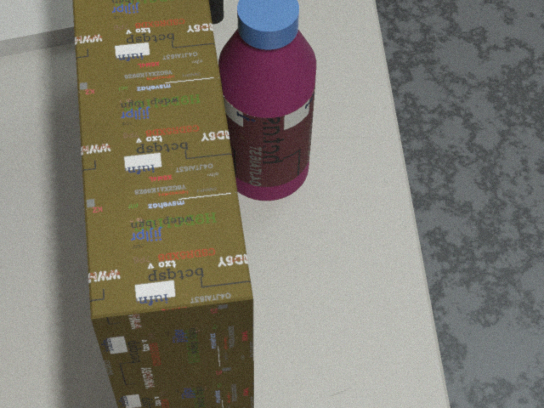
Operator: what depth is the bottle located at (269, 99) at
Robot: I'd say 52.3 centimetres.
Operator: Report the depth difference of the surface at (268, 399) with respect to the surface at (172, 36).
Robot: 12.1 centimetres, approximately.
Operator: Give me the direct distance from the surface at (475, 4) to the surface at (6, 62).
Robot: 124.1 centimetres or so.
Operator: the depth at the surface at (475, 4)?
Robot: 175.9 centimetres.
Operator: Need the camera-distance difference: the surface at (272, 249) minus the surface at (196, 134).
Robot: It's 19.3 centimetres deeper.
